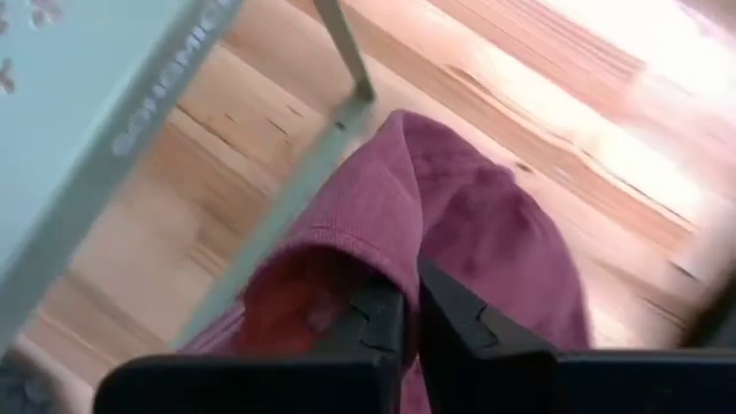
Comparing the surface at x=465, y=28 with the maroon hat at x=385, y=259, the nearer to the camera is the maroon hat at x=385, y=259.
